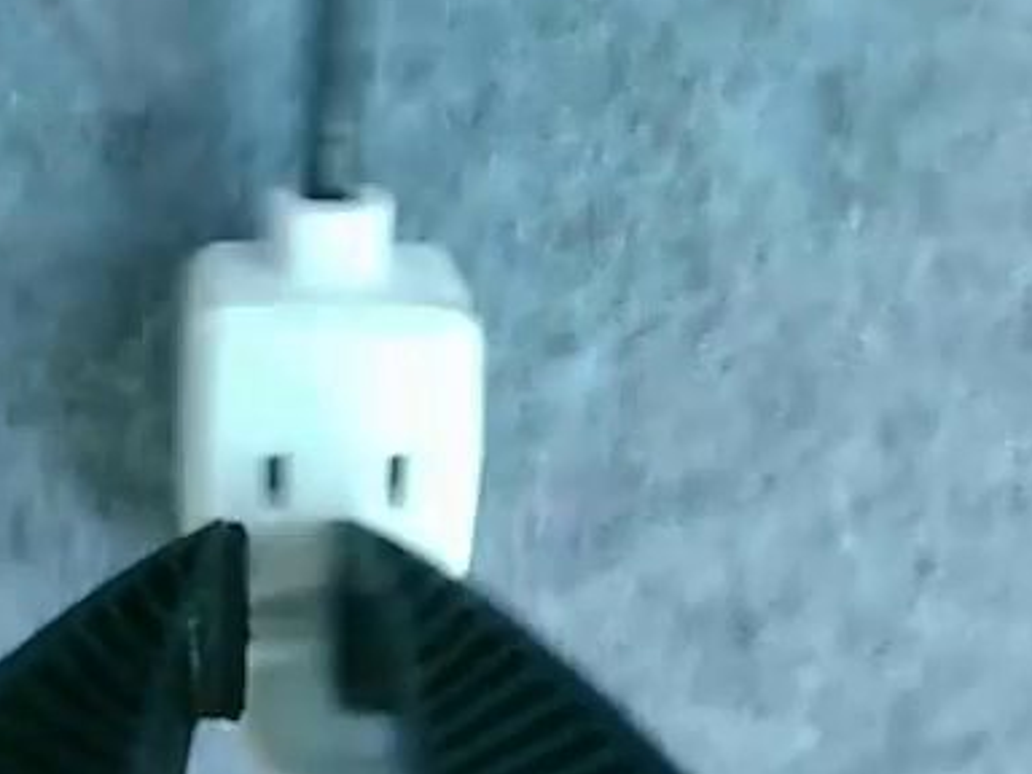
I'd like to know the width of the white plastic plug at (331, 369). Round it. 0.03 meters.
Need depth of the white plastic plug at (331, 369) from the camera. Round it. 0.12 meters.
